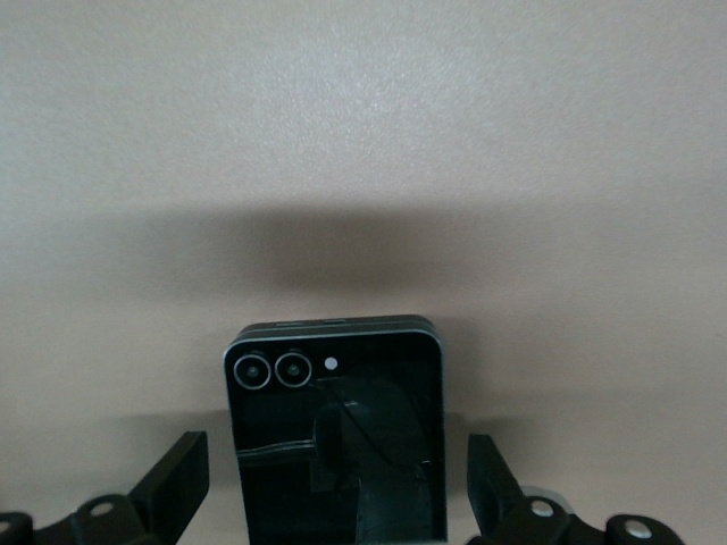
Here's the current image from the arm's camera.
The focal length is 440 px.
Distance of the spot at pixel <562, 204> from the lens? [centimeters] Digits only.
14.5
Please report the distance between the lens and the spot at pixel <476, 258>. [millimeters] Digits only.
149
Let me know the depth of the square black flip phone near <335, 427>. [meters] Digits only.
0.144
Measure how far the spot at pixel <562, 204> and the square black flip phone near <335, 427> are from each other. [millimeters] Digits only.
105
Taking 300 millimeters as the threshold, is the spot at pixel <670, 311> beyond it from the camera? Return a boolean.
false
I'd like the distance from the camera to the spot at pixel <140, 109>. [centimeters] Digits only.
13.6
